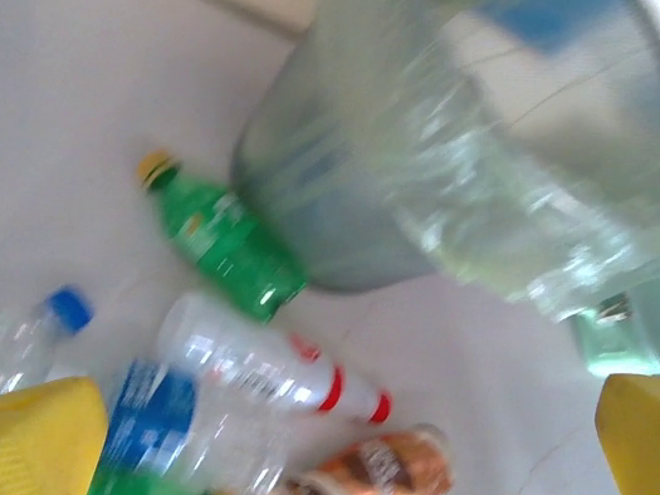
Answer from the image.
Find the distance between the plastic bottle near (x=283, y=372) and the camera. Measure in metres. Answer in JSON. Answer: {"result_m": 0.364}
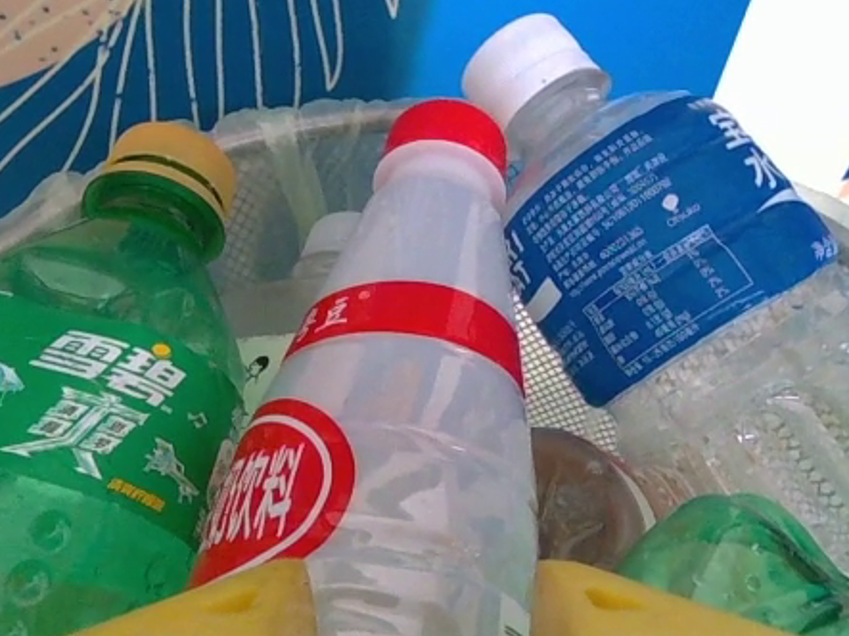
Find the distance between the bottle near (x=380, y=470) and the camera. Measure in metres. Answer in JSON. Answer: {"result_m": 0.105}
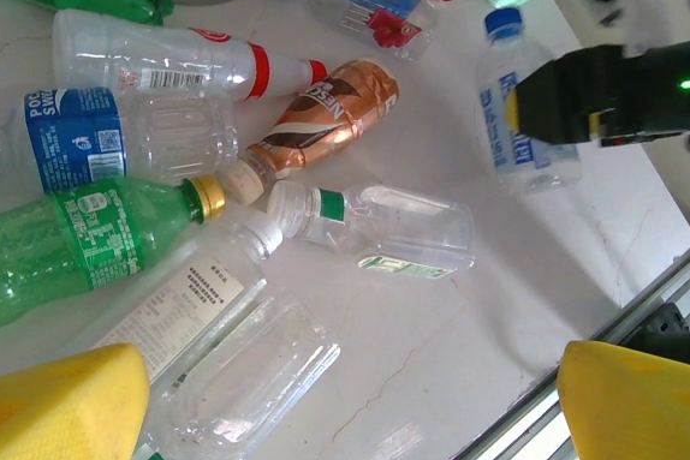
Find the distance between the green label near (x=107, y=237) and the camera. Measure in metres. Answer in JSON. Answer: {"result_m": 0.255}
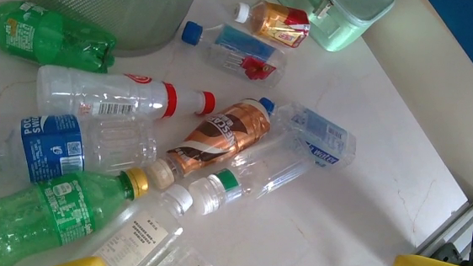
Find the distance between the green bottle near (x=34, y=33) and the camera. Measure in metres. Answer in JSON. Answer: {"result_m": 0.340}
